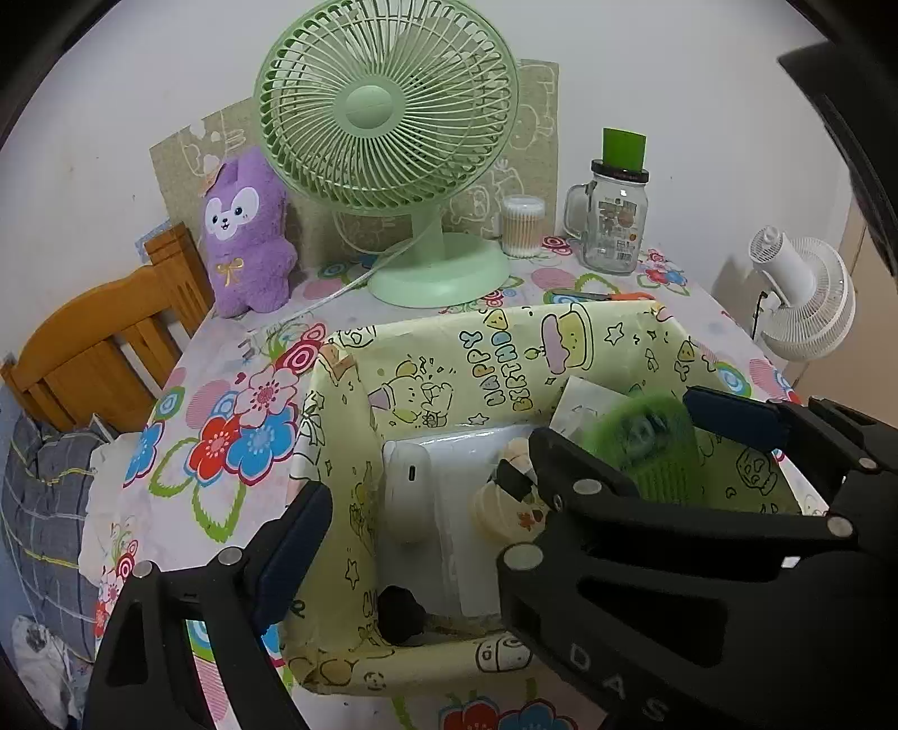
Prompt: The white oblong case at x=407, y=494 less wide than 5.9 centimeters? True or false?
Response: True

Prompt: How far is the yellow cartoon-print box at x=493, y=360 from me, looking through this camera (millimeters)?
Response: 185 millimeters

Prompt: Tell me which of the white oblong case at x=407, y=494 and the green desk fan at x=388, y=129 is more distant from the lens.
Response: The green desk fan

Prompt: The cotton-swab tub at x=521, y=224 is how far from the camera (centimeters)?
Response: 39.2 centimeters

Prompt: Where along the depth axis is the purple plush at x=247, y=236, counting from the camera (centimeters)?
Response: 32.6 centimeters

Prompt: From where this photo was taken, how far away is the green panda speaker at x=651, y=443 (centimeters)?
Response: 13.1 centimeters

